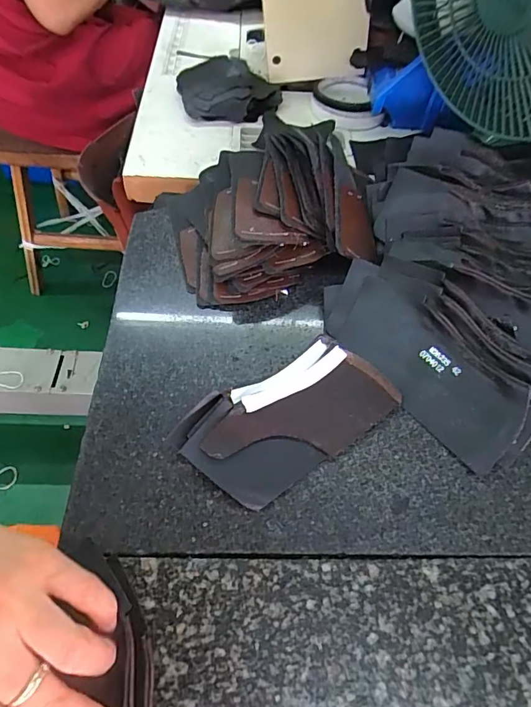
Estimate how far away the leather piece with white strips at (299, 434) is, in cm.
34.2
